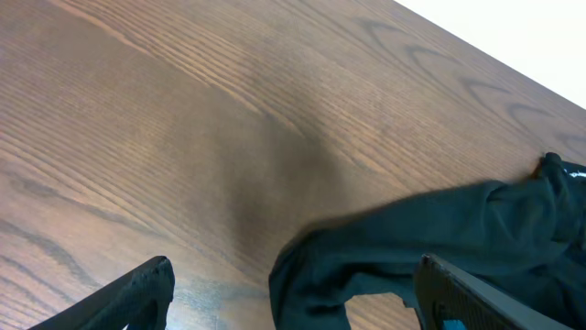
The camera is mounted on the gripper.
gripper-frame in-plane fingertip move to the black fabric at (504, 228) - right by 27 centimetres / down by 17 centimetres
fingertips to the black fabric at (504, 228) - 39 centimetres
